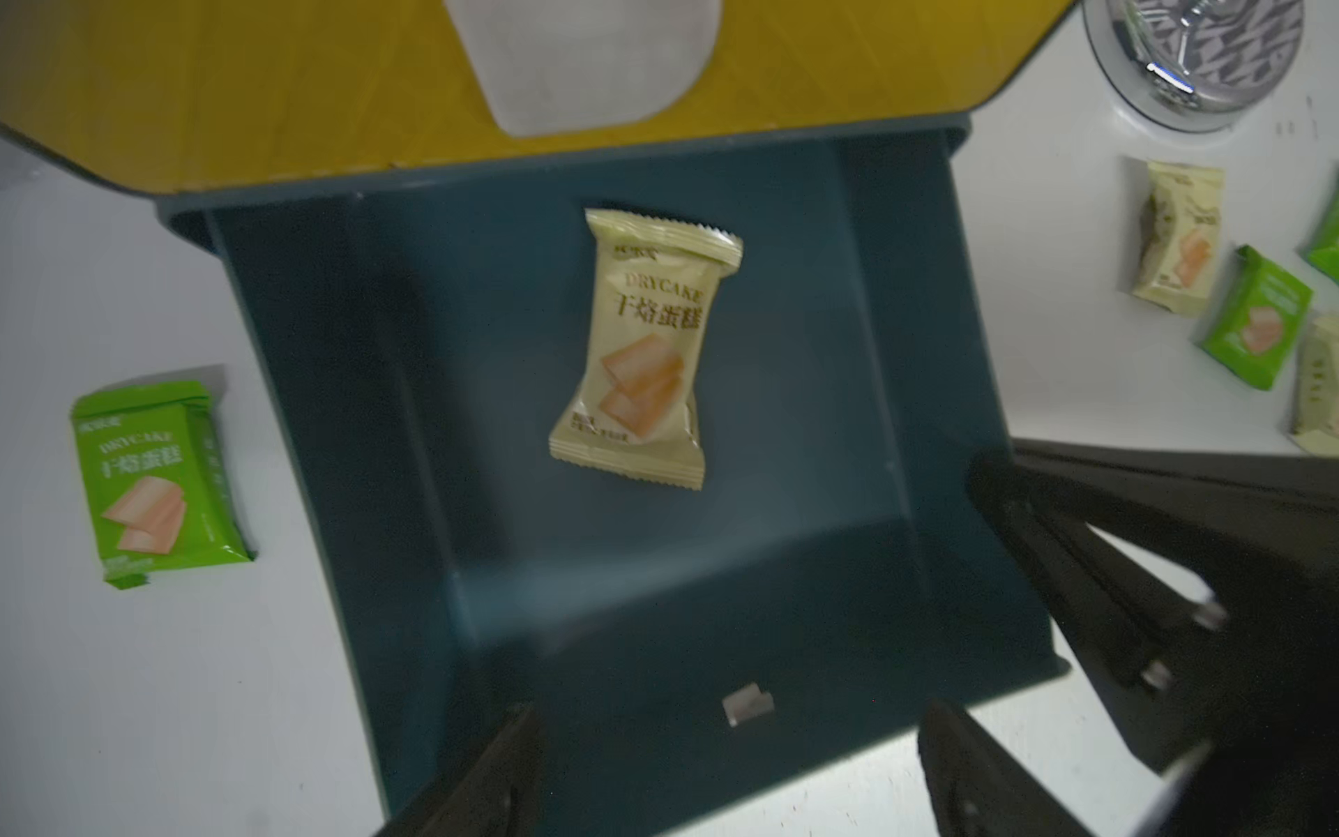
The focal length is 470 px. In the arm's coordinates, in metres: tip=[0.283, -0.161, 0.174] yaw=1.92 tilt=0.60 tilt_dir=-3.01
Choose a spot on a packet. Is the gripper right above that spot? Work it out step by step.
Packet: pixel (646, 347)
Where the gripper would land: (659, 591)
Offset right in the image ≈ -0.007 m
Offset up in the image ≈ 0.092 m
Image right, in the arm's axes = (cos(yaw), sin(yaw)) = (cos(1.92), sin(1.92)) = (-0.342, 0.940)
Image up, in the arm's axes = (-sin(yaw), cos(yaw)) = (-0.940, -0.342)
Move = offset right · image right + offset up · image up = -0.007 · (-0.342, 0.940) + 0.092 · (-0.940, -0.342) = (-0.084, -0.038) m
New position = tip + move = (0.283, -0.161) + (-0.084, -0.038) = (0.199, -0.199) m
Length of the move = √((-0.084)² + (-0.038)²) = 0.092 m
Lined up (within 0.02 m)? 0.092 ≥ 0.02, so no
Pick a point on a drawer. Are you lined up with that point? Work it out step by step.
Drawer: pixel (935, 326)
Where the gripper would land: (659, 591)
Offset right in the image ≈ 0.095 m
Offset up in the image ≈ 0.095 m
Image right, in the arm's axes = (cos(yaw), sin(yaw)) = (cos(1.92), sin(1.92)) = (-0.342, 0.940)
Image up, in the arm's axes = (-sin(yaw), cos(yaw)) = (-0.940, -0.342)
Move = offset right · image right + offset up · image up = 0.095 · (-0.342, 0.940) + 0.095 · (-0.940, -0.342) = (-0.122, 0.057) m
New position = tip + move = (0.283, -0.161) + (-0.122, 0.057) = (0.161, -0.104) m
Length of the move = √((-0.122)² + 0.057²) = 0.135 m
Lined up (within 0.02 m)? 0.135 ≥ 0.02, so no
